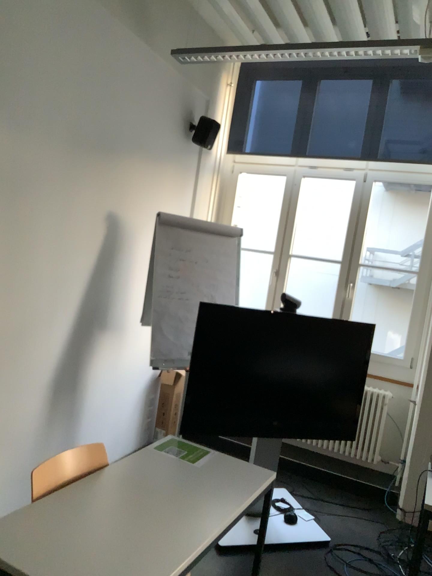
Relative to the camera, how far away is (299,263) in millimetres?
4457

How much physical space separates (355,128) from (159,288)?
83.9 inches

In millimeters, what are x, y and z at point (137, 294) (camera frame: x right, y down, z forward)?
(-588, 98, 3637)

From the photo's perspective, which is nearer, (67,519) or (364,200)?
(67,519)

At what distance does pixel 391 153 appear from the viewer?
3859 mm

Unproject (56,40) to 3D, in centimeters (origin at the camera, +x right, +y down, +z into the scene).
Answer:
(-84, -128, 256)

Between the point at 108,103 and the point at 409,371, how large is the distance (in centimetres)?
310

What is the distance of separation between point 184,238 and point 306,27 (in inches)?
69.4

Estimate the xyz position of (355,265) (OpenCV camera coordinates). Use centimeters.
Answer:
(123, -14, 423)

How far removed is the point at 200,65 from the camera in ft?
11.6

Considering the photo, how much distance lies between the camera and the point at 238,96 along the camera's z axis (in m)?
4.53

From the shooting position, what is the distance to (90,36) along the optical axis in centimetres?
277

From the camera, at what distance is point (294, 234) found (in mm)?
4449

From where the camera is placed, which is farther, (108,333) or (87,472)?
(108,333)

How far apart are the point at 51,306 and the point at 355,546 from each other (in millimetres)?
2418

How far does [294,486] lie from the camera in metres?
3.76

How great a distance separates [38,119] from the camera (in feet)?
8.27

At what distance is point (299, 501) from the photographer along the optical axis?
3.52 metres

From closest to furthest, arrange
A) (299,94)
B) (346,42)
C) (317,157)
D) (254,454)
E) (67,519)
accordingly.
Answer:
(67,519)
(346,42)
(254,454)
(317,157)
(299,94)

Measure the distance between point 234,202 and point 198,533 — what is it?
3579 millimetres

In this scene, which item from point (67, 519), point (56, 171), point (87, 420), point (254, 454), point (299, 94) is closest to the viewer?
point (67, 519)

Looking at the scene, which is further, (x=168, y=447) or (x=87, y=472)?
(x=168, y=447)

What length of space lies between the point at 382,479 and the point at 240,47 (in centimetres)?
338
